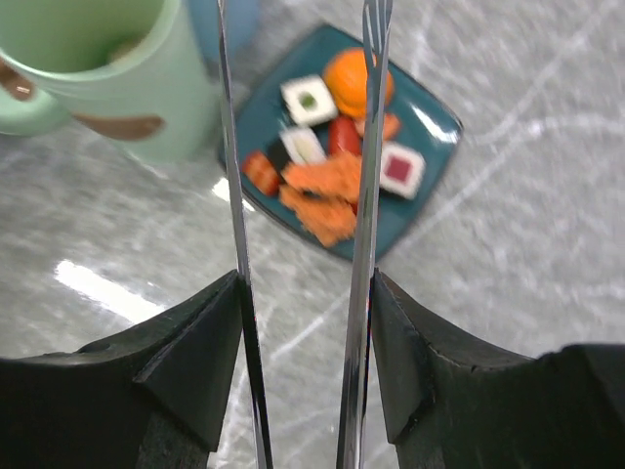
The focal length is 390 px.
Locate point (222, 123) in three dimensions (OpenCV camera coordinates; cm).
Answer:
(-9.0, -10.0, 35.4)

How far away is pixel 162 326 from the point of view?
9.1cm

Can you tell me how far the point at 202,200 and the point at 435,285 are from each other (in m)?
0.232

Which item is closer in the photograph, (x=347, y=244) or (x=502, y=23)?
(x=347, y=244)

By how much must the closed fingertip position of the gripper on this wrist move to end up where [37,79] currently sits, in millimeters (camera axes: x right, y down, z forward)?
(-140, -97, 46)

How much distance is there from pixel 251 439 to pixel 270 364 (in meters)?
0.065

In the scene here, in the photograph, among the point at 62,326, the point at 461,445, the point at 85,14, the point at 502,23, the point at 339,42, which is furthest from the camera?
the point at 502,23

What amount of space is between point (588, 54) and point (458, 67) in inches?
6.12

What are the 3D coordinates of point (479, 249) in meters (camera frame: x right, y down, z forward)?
(0.157, 0.017, 0.378)

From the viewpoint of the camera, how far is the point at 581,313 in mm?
386

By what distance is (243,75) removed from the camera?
365 millimetres

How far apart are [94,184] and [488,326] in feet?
1.276

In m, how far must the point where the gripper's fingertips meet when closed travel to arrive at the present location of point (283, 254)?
0.205

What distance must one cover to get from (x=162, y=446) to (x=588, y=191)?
46.0 cm

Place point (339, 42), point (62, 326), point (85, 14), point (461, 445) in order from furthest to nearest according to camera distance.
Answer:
point (339, 42), point (62, 326), point (85, 14), point (461, 445)

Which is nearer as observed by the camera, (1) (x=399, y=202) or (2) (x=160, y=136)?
(2) (x=160, y=136)

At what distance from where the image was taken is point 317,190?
11.66 inches

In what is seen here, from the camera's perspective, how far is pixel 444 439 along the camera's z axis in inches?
2.53

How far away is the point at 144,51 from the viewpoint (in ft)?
0.655

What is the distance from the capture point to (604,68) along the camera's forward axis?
1.374ft

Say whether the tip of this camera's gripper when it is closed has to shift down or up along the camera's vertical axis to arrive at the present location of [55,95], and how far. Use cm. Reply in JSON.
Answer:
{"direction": "up", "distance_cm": 9.6}

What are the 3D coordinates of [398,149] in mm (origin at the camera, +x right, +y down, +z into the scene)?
(70, -74, 339)

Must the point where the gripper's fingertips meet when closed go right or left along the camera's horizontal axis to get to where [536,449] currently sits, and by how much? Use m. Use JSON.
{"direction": "right", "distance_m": 0.028}

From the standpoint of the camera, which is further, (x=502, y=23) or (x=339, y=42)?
(x=502, y=23)

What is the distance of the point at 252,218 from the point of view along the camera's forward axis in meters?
0.352

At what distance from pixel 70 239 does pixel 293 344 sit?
0.214m

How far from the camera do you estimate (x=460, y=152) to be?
386 millimetres
